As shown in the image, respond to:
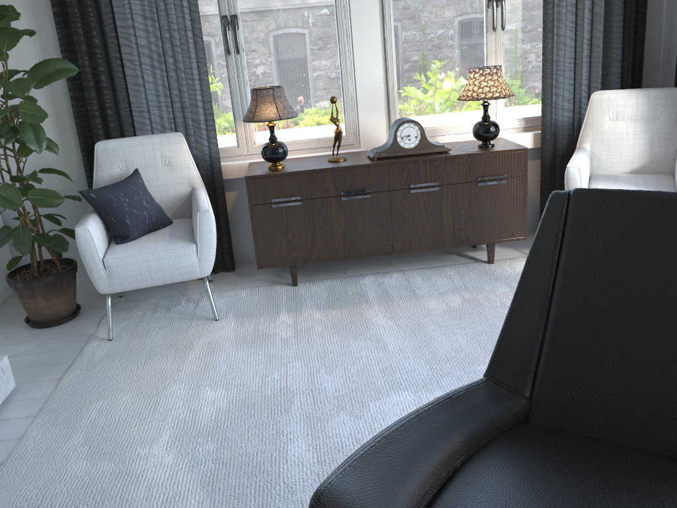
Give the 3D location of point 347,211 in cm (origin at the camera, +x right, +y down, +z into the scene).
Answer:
(4, -10, 291)

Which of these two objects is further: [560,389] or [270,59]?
[270,59]

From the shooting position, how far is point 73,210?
10.8 feet

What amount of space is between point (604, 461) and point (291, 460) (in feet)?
3.01

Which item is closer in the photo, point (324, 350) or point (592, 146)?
point (324, 350)

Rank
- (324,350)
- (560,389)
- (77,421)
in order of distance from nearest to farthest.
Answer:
(560,389)
(77,421)
(324,350)

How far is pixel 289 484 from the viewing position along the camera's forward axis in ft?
5.36

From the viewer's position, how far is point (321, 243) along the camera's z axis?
2.94 m

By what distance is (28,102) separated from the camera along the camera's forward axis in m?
2.40

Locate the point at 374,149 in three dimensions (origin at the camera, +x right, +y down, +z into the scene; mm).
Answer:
(184, -411, 2987)

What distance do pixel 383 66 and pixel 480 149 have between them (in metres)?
0.72

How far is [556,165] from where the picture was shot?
10.9ft

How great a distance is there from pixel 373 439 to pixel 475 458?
0.21 m

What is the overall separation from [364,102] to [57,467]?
2279 mm

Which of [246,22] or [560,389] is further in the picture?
[246,22]

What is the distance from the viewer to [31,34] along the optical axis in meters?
2.49

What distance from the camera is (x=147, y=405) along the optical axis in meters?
2.09

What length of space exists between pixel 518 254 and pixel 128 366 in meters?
2.05

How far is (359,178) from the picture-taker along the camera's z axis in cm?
286

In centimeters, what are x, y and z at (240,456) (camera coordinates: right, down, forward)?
(-29, 68, 177)

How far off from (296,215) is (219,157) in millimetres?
594

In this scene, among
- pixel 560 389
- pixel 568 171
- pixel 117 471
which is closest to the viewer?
pixel 560 389

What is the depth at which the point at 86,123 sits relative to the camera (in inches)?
120
